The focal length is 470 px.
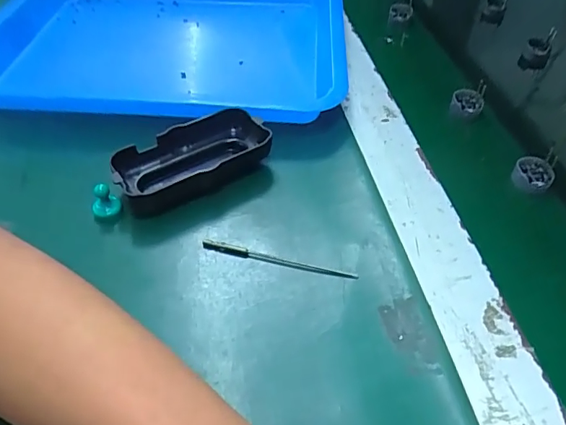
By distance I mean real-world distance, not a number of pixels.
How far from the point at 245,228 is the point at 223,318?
0.068m

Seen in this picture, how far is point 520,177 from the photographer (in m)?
0.354

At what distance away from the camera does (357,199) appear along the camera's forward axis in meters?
0.328

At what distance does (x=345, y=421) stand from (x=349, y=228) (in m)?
0.126

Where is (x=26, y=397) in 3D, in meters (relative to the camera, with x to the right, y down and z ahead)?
(-0.098, 0.071, 0.180)

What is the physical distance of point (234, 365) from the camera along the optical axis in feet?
0.814

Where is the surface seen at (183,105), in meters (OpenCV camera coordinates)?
(-0.078, -0.084, 0.370)

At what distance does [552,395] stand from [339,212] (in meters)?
0.159

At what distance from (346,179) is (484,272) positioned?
111mm

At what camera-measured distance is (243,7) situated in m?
0.567

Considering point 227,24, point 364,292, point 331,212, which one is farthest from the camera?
point 227,24

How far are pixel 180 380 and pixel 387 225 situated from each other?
17.3 centimetres

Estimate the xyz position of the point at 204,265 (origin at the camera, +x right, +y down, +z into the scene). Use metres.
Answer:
(-0.049, 0.033, 0.293)

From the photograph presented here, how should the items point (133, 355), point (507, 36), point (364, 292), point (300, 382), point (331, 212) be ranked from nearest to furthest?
point (133, 355) < point (300, 382) < point (364, 292) < point (331, 212) < point (507, 36)

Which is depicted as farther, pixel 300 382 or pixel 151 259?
pixel 151 259

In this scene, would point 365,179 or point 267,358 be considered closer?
point 267,358

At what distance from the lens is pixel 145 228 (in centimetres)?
31.5

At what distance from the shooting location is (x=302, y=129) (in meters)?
0.393

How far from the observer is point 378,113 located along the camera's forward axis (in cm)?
40.8

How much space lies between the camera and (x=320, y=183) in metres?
0.344

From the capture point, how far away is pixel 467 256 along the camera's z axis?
29.9cm

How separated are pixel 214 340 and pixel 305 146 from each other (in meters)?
0.179

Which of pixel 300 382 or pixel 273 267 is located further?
pixel 273 267
